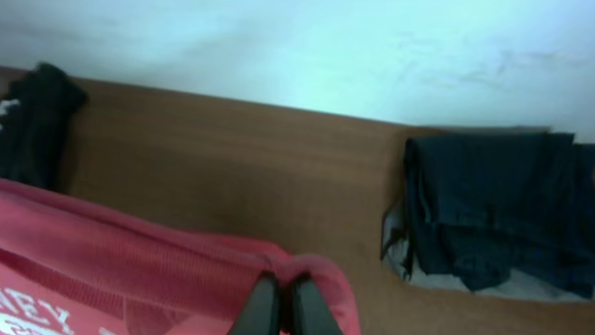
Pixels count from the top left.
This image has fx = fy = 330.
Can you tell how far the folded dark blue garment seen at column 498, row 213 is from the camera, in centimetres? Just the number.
49.4
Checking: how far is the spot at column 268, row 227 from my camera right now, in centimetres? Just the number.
57.0
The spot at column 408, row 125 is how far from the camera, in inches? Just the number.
26.1
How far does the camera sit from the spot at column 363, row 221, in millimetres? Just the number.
567
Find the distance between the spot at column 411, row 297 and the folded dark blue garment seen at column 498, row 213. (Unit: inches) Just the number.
6.9
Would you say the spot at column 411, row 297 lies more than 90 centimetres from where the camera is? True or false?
False.
